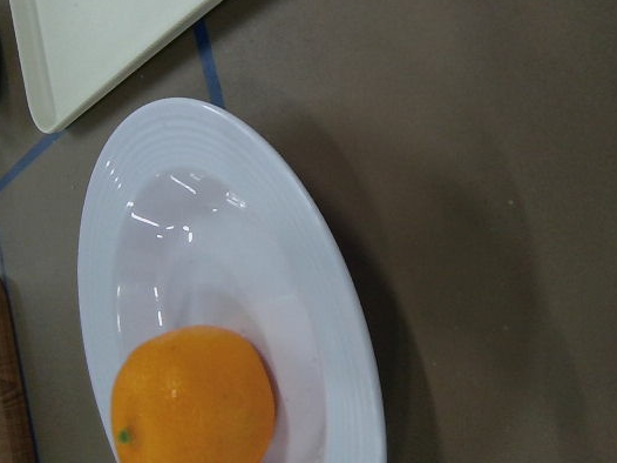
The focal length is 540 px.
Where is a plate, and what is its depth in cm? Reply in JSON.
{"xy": [203, 230], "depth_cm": 26.6}
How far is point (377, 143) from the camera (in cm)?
19.9
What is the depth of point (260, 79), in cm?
24.0
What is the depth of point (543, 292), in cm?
16.1
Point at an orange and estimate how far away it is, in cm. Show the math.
Position in the image: (192, 401)
Endpoints: (113, 394), (272, 394)
Size in the image = 272 − 113 = 159 px
Physical size ≈ 6.8 cm
Distance from the camera = focal length × physical size ÷ size in the image = 540 × 6.8 ÷ 159 = 23.1 cm
